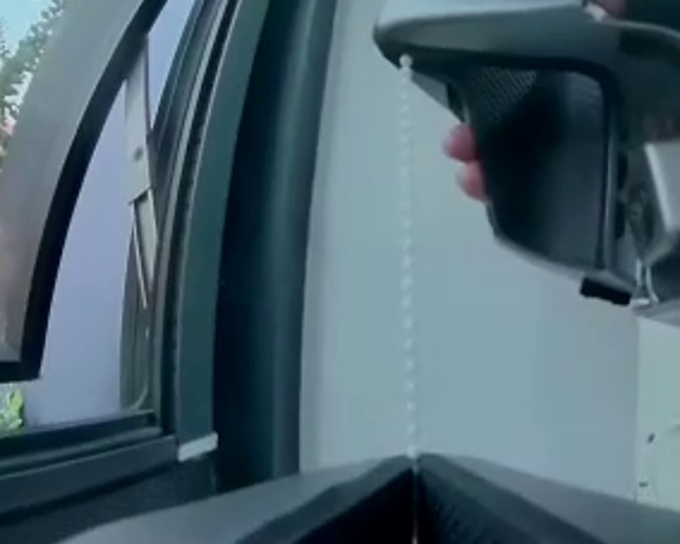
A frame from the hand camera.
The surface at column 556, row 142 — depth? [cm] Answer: 11.5
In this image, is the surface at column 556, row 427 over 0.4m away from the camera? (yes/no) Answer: no
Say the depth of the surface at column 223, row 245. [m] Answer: 0.260
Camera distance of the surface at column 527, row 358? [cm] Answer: 19.6
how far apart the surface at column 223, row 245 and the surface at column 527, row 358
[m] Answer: 0.219
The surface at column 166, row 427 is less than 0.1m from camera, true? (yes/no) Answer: no
